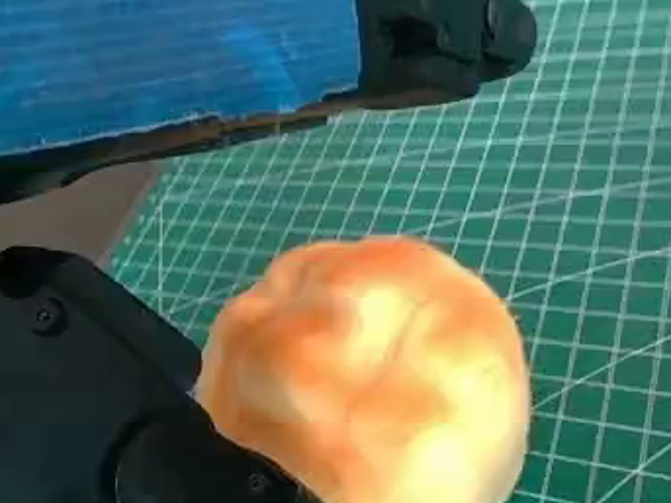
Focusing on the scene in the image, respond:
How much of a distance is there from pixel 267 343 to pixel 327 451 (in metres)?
0.026

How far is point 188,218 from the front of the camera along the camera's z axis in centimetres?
27.6

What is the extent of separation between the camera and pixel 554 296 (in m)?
0.203

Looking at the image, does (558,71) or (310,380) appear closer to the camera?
(310,380)

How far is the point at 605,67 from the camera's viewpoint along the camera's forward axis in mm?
247

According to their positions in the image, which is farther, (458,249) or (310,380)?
(458,249)

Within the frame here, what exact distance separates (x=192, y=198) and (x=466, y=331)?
15.3cm

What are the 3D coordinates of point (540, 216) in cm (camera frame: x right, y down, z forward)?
(5.9, -1.0, 22.1)

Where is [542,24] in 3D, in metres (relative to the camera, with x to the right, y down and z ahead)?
(0.074, -0.081, 0.271)

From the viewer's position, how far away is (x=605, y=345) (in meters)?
0.189

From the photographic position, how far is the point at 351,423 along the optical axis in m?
0.149

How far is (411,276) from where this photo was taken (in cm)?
16.2

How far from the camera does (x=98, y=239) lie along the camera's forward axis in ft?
0.937

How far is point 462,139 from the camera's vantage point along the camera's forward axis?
25.0 cm

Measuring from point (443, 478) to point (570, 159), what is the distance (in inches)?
4.77

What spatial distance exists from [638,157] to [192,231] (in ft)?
0.487

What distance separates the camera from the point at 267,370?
15.8 centimetres

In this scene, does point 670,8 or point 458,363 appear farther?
point 670,8

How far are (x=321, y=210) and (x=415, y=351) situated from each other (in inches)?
4.27

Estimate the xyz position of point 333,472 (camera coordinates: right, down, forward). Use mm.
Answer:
(0, 42, 147)
